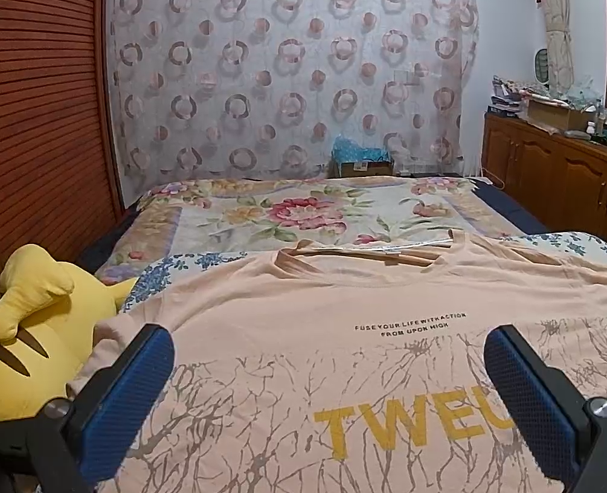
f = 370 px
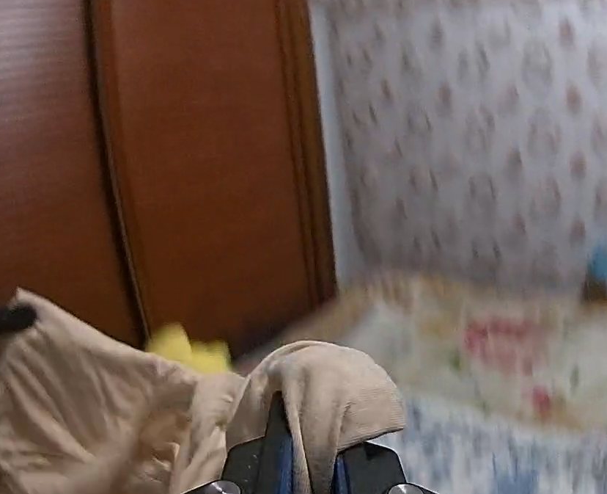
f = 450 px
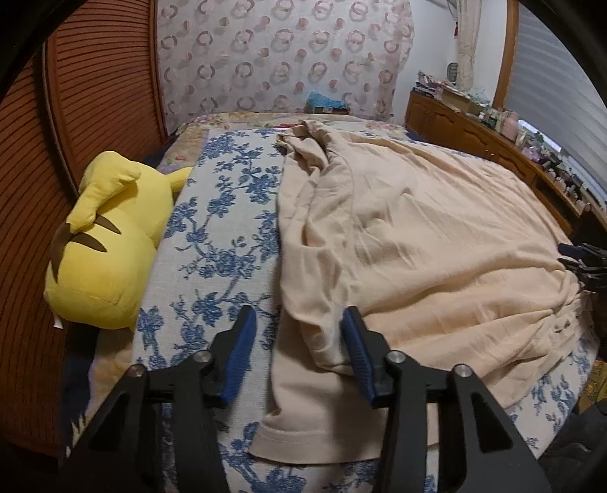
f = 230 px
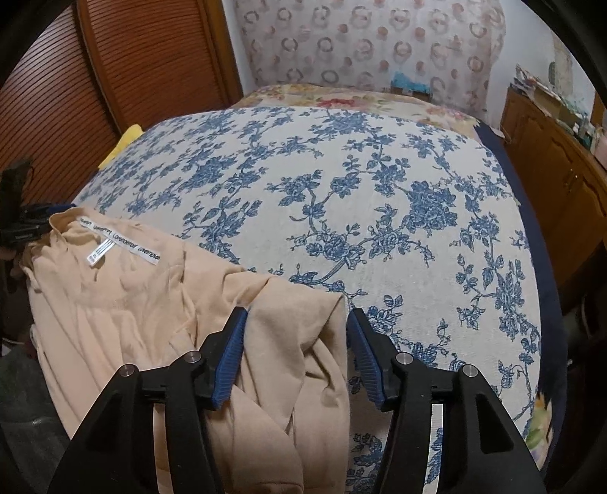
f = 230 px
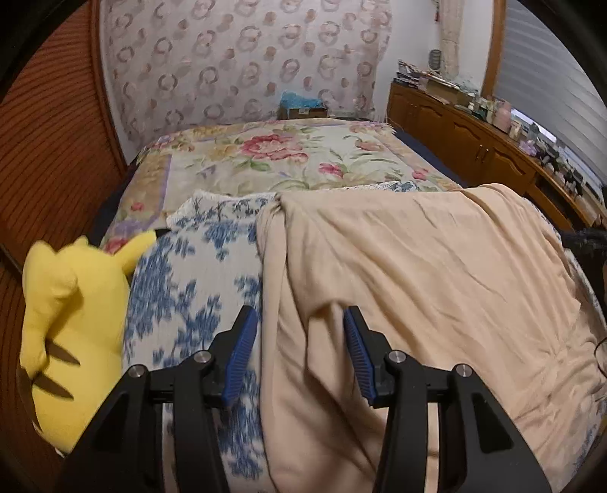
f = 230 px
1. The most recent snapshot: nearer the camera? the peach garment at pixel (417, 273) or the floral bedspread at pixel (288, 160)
The peach garment, I think.
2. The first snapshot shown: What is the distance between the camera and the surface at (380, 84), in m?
Around 2.01 metres.
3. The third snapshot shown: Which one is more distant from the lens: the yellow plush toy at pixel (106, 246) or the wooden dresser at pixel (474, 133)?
I think the wooden dresser.
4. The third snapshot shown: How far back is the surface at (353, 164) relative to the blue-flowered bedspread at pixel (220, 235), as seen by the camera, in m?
Around 0.04 metres, I think.
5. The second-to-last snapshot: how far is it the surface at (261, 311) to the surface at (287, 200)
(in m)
roughly 0.11 metres
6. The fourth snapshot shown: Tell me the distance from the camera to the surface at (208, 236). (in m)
I'd say 0.18 metres.
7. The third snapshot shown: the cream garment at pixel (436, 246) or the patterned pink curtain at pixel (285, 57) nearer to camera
The cream garment is in front.
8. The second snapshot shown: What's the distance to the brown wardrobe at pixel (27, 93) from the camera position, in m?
Approximately 0.81 metres.
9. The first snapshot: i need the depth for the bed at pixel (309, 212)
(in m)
The camera is 1.29 metres from the bed at pixel (309, 212).
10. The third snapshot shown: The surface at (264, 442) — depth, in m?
Maybe 0.08 metres.
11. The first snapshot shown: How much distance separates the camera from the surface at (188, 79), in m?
1.90 metres from the camera.
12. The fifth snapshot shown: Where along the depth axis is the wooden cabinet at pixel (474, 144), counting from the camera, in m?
It's about 1.09 metres away.
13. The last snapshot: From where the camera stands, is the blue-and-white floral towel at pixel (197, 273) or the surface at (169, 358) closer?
The surface at (169, 358), it seems.
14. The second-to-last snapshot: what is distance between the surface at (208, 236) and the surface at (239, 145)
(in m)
It comes to 0.15 metres.
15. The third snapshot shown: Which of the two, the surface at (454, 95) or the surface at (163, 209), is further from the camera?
My answer is the surface at (454, 95).
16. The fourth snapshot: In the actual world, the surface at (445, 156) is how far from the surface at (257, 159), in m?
0.22 metres
